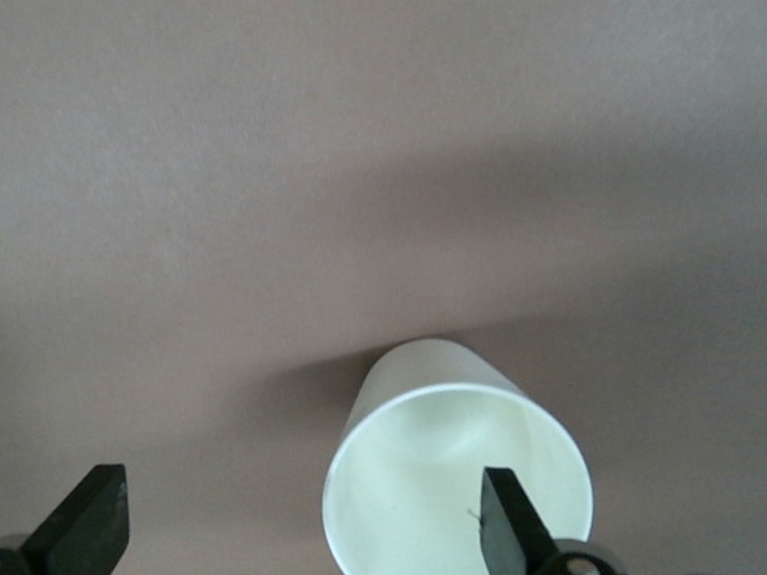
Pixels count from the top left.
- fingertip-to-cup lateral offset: right 50 millimeters
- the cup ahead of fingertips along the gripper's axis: 85 millimeters
